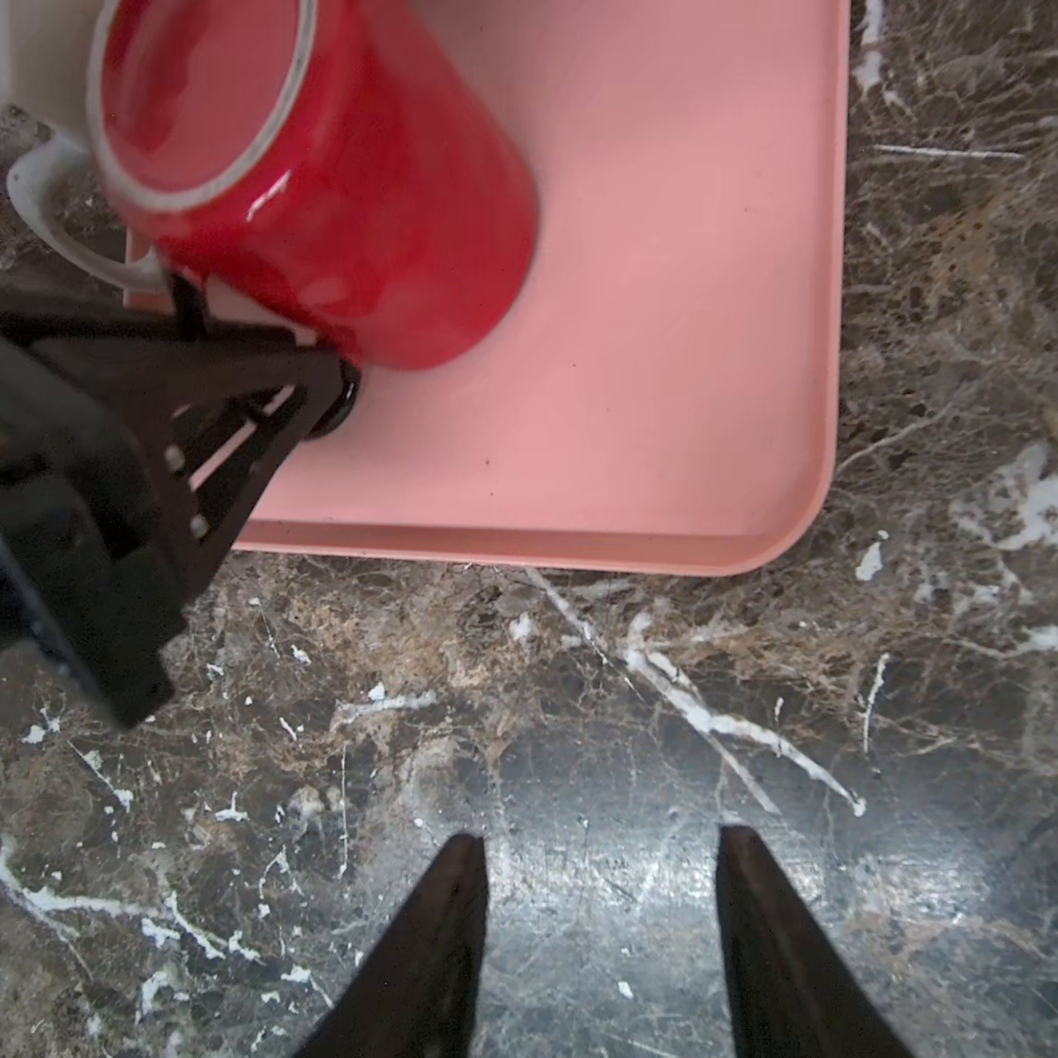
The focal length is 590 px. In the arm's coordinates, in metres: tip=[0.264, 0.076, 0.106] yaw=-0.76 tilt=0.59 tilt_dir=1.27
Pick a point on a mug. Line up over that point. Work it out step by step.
Mug: pixel (312, 170)
Going straight down, the gripper lands at: (683, 711)
Error right in the image ≈ -0.066 m
Error up in the image ≈ 0.123 m
Image right, in the arm's axes = (cos(yaw), sin(yaw)) = (cos(-0.76), sin(-0.76)) = (0.725, -0.689)
Image up, in the arm's axes = (-sin(yaw), cos(yaw)) = (0.689, 0.725)
Move = error right × image right + error up × image up = -0.066 × (0.725, -0.689) + 0.123 × (0.689, 0.725) = (0.037, 0.135) m
New position = tip + move = (0.264, 0.076) + (0.037, 0.135) = (0.301, 0.211) m
Length of the move = √(0.037² + 0.135²) = 0.140 m
Lined up already (within 0.02 m)? 0.140 ≥ 0.02, so no
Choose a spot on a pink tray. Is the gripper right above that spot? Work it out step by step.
Pink tray: pixel (623, 438)
Going straight down, the gripper lands at: (683, 711)
Error right in the image ≈ -0.018 m
Error up in the image ≈ 0.082 m
Image right, in the arm's axes = (cos(yaw), sin(yaw)) = (cos(-0.76), sin(-0.76)) = (0.725, -0.689)
Image up, in the arm's axes = (-sin(yaw), cos(yaw)) = (0.689, 0.725)
Move = error right × image right + error up × image up = -0.018 × (0.725, -0.689) + 0.082 × (0.689, 0.725) = (0.043, 0.072) m
New position = tip + move = (0.264, 0.076) + (0.043, 0.072) = (0.307, 0.148) m
Length of the move = √(0.043² + 0.072²) = 0.084 m
Lined up (within 0.02 m)? 0.084 ≥ 0.02, so no
